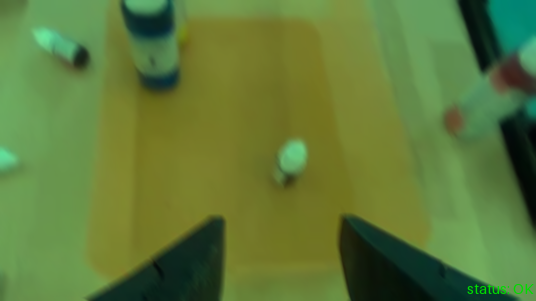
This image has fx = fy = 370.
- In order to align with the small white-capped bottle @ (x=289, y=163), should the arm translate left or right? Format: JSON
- {"estimate": "right"}
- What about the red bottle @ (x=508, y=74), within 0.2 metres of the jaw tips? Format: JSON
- {"estimate": false}
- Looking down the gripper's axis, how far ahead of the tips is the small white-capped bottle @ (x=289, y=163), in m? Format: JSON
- {"estimate_m": 0.139}
